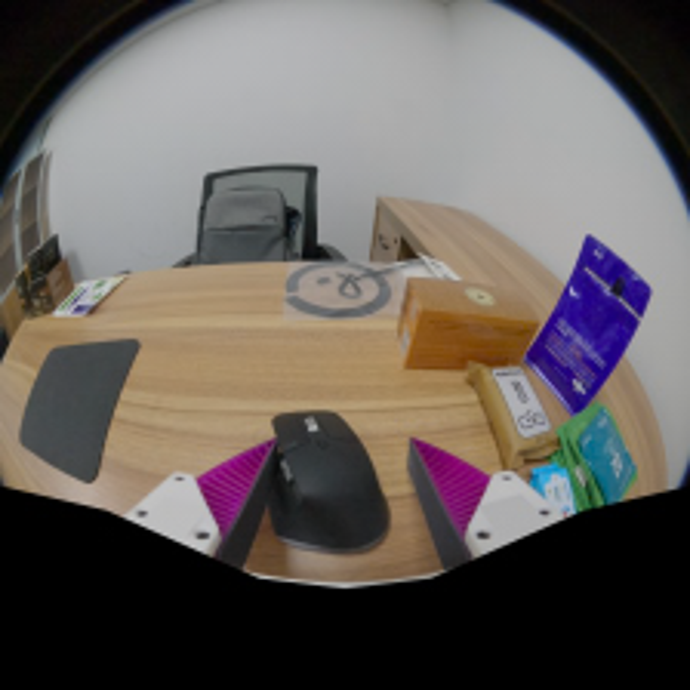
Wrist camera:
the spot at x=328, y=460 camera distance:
15 cm
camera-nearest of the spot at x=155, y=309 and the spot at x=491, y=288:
the spot at x=491, y=288
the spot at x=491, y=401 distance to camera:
23 cm
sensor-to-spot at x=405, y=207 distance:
92 cm
